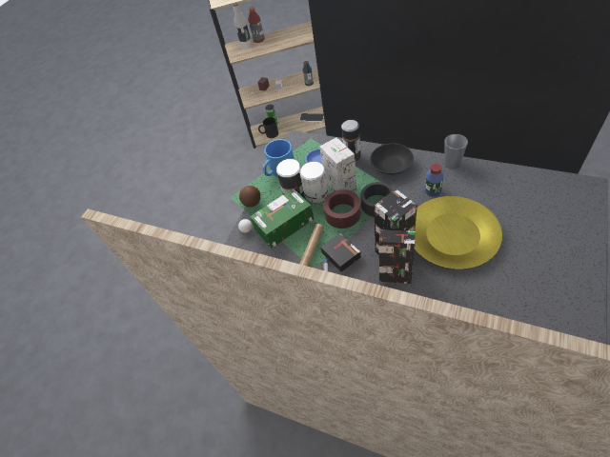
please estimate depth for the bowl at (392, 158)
Somewhere near 1.391 meters.
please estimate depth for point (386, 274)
Somewhere near 1.104 meters.
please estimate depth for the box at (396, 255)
Somewhere near 1.027 meters.
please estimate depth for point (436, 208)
Somewhere near 1.239 meters.
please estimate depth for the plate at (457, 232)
Somewhere near 1.189 meters.
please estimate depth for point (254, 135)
Somewhere near 2.692 meters.
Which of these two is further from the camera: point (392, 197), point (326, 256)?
Point (326, 256) is further away.
